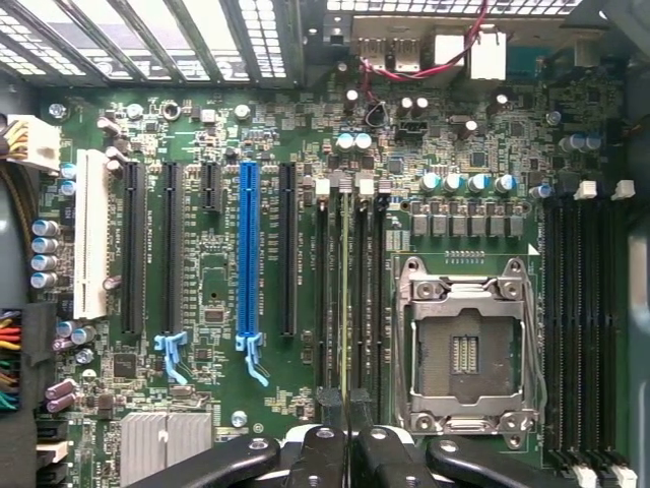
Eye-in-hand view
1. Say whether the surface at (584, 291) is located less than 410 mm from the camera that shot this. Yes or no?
Yes
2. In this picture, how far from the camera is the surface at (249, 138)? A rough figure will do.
About 218 mm
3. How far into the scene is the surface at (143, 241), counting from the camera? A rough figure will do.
About 213 mm
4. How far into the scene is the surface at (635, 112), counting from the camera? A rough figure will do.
About 216 mm
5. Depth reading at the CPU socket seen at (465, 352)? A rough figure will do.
About 216 mm
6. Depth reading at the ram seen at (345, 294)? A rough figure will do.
About 214 mm
